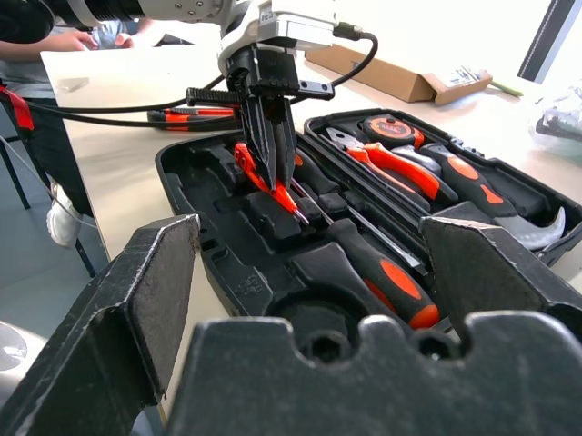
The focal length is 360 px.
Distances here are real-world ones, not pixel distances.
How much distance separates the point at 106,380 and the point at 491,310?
7.2 centimetres

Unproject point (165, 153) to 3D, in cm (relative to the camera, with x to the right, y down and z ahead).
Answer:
(-9.5, -5.1, 28.1)

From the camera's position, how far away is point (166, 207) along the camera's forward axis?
0.282 metres

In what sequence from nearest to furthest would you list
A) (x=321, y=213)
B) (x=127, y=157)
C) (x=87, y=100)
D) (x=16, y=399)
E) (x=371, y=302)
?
(x=16, y=399), (x=371, y=302), (x=321, y=213), (x=127, y=157), (x=87, y=100)

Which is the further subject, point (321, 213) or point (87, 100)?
point (87, 100)

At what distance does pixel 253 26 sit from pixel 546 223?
0.863 feet

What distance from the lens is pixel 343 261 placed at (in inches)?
8.23

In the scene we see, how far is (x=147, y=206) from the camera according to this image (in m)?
0.283

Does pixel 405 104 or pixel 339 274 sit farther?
pixel 405 104

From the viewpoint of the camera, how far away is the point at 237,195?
274 mm

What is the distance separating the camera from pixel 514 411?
0.135 ft

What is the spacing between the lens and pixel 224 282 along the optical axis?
202 mm

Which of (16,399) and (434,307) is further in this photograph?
(434,307)

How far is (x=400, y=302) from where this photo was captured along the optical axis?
0.194 meters

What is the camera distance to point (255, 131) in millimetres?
262

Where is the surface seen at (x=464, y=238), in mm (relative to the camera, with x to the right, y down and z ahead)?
(41, 5, 81)

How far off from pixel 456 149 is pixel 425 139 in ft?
0.114

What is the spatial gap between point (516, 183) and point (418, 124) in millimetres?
119

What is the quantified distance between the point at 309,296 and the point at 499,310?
137 millimetres

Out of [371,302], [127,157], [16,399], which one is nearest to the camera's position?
[16,399]

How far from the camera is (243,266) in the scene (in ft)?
0.694

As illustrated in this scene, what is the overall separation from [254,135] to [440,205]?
15.7 cm

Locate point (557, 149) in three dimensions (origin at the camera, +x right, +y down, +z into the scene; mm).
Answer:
(336, -85, 434)
